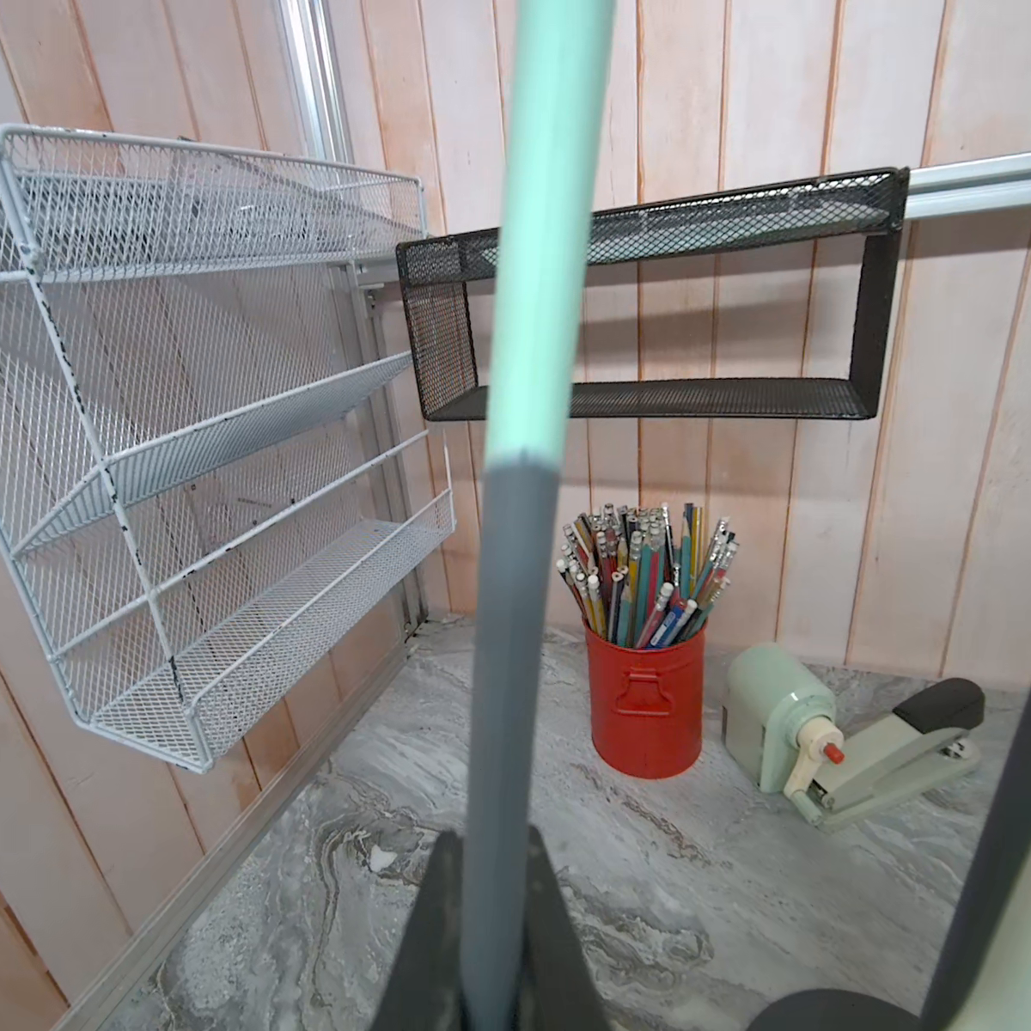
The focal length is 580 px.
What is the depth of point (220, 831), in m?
0.499
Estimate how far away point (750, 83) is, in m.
0.430
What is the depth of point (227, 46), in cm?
52.0
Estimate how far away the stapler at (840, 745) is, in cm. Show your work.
Physical size ≈ 17.7 cm
Opposite edges: (722, 724), (973, 769)
Size in the image = √((973 − 722)² + (769 − 724)²) = 255 px
Distance = focal length × physical size / size in the image = 580 × 17.7 / 255 = 40.3 cm
